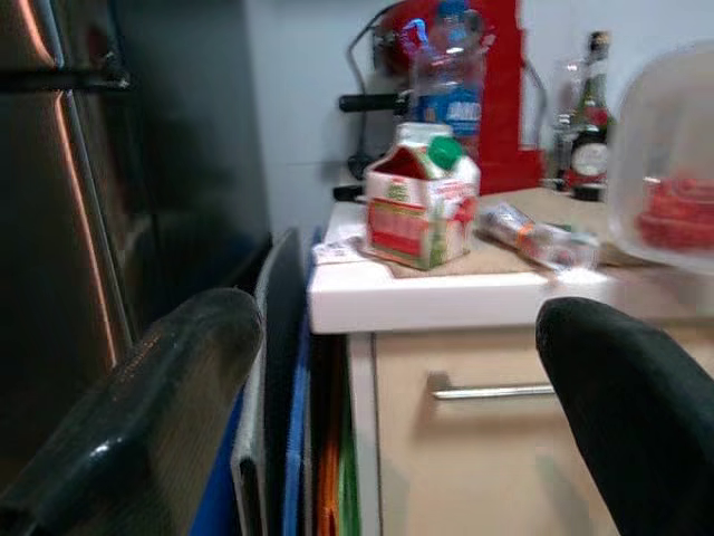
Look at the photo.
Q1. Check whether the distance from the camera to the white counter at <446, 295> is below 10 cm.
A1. no

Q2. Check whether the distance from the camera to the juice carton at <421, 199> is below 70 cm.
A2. yes

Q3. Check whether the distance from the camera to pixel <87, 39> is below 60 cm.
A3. yes

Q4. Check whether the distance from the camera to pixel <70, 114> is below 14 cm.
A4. no

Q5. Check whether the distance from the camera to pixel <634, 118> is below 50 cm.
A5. yes

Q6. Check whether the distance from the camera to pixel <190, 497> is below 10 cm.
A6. yes

